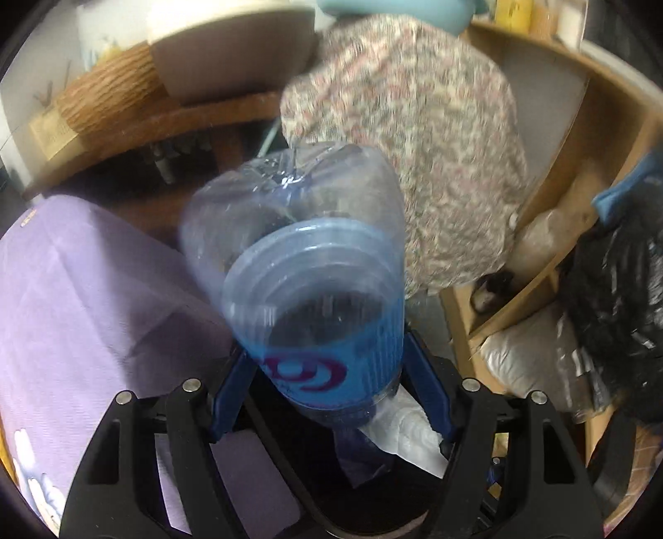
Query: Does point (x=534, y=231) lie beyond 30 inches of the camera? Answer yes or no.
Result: no
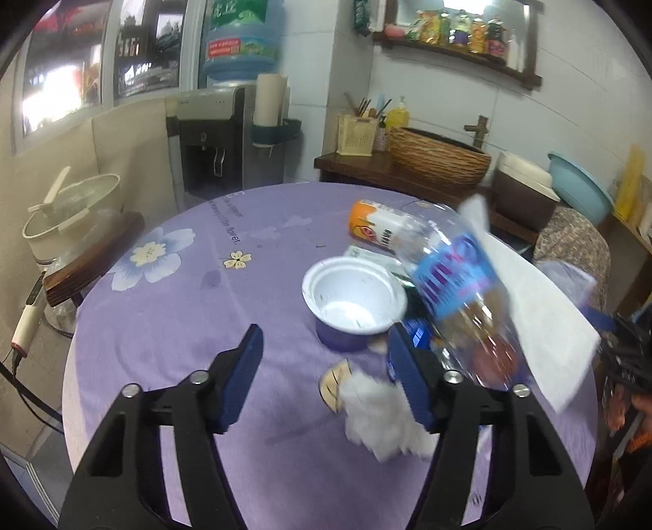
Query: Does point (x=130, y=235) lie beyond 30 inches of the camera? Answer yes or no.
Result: no
